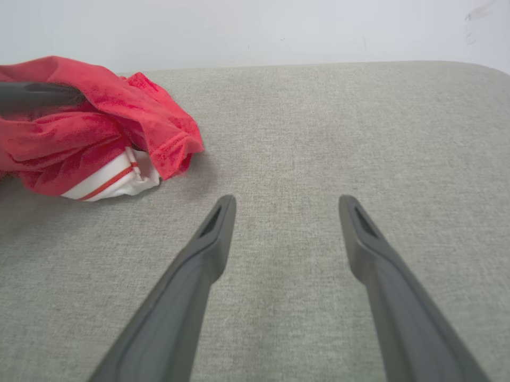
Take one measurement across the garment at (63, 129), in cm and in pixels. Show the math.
Real size ≈ 9.1 cm
Edges: (50, 56), (76, 198)
Size in the image = √((76 - 50)² + (198 - 56)²) = 144 px
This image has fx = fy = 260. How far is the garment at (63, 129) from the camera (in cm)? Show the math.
Distance from the camera = focal length · real size / size in the image = 260 · 9.1 / 144 = 16.4 cm
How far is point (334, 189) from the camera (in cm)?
19.2
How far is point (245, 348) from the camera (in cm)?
12.9
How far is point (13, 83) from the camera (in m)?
0.141
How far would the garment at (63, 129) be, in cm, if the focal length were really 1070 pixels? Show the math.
Distance from the camera = focal length · real size / size in the image = 1070 · 9.1 / 144 = 67.6 cm
